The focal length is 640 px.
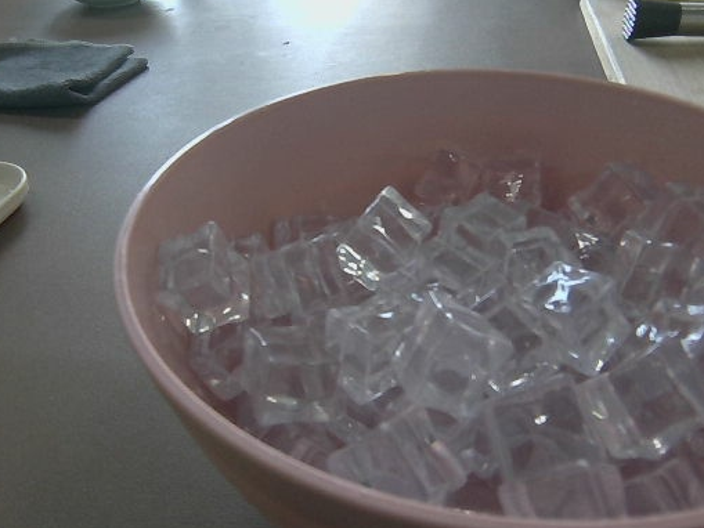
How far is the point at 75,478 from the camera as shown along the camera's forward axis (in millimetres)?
225

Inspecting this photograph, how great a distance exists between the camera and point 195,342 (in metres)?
0.19

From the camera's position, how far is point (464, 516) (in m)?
0.10

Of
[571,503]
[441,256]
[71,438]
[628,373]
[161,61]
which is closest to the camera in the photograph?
[571,503]

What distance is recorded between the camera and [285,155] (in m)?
0.24

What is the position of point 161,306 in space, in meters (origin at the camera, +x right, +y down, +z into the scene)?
(-0.056, 0.012, 0.186)

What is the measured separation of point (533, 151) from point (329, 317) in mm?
117

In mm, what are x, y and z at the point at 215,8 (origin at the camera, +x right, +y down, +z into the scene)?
(-148, -275, 690)

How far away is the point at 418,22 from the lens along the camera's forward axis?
62.3cm

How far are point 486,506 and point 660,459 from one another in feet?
0.14

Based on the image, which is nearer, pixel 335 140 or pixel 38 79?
pixel 335 140

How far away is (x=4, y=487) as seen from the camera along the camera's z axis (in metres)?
0.22

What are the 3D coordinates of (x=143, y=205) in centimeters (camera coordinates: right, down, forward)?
(-6.2, -1.7, 18.9)

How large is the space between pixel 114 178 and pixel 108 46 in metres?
0.23

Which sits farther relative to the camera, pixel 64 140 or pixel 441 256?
pixel 64 140

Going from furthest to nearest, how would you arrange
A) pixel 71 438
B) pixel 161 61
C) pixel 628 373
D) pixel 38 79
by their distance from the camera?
pixel 161 61
pixel 38 79
pixel 71 438
pixel 628 373

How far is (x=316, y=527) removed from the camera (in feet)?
0.43

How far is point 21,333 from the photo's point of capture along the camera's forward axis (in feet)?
0.94

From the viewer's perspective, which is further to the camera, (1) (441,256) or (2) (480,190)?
(2) (480,190)

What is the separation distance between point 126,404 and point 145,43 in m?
0.45

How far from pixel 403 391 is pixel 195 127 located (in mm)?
333

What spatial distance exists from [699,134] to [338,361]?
14.8 cm

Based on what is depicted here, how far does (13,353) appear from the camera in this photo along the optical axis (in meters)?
0.28
